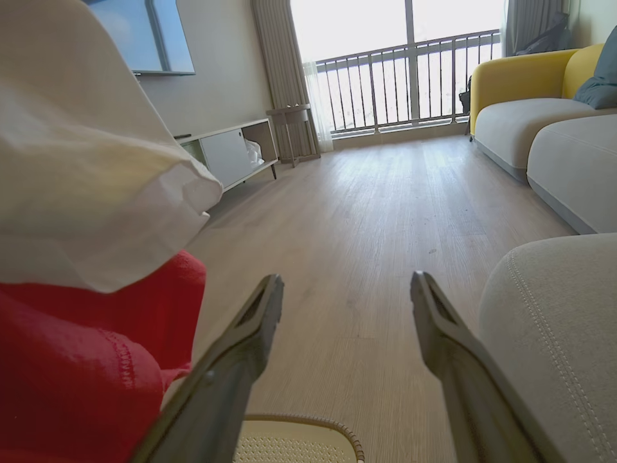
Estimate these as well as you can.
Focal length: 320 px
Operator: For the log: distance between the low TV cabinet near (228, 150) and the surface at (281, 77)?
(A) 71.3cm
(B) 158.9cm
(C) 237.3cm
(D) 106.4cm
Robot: B
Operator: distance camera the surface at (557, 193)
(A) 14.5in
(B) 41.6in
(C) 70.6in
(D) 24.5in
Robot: B
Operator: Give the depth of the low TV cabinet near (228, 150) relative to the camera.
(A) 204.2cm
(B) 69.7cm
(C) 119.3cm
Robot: A
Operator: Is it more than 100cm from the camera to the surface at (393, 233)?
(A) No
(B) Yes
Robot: B
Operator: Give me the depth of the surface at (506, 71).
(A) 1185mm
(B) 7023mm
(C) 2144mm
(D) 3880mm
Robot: C
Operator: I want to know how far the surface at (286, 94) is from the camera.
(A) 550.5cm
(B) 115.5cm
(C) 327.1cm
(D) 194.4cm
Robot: C
